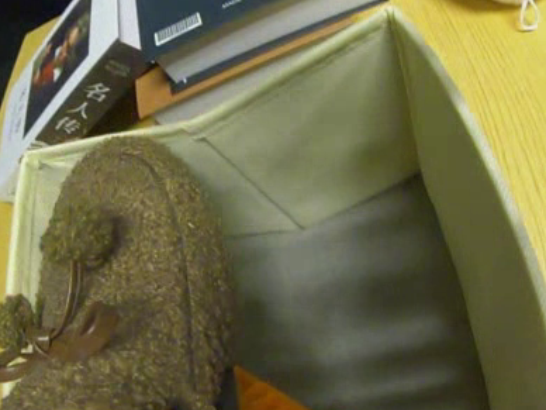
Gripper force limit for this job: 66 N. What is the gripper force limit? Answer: The gripper force limit is 66 N.
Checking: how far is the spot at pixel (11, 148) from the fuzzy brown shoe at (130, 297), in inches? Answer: 16.8
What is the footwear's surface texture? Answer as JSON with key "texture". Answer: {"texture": "fuzzy, nubby"}
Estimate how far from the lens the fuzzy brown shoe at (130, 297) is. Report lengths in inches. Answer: 5.1
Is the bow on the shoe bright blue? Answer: No, the bow is brown.
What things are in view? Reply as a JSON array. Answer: ["fabric storage box", "fuzzy slipper with pom-poms", "books", "wooden table", "orange item"]
